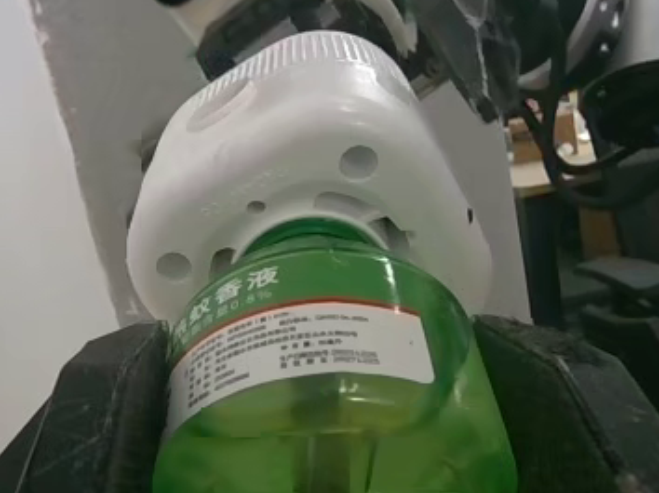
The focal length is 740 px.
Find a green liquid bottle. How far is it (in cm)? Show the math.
Position in the image: (283, 456)
Edge pixels: (170, 410), (497, 410)
Size in the image = 497 - 170 = 327 px
Real size ~ 3.6 cm
Depth = focal length * real size / size in the image = 740 * 3.6 / 327 = 8.1 cm
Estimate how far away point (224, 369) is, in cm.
7.8
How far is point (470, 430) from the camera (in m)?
0.077
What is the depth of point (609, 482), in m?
0.064
